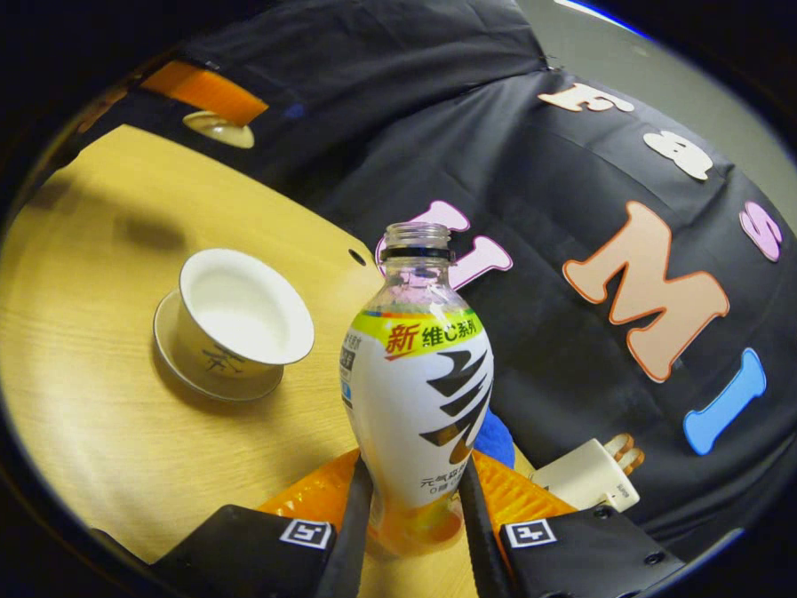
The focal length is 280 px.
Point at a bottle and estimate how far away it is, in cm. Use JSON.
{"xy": [416, 358], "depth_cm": 8.7}
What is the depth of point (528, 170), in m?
0.645
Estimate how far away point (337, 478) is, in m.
0.105
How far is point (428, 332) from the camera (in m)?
0.090
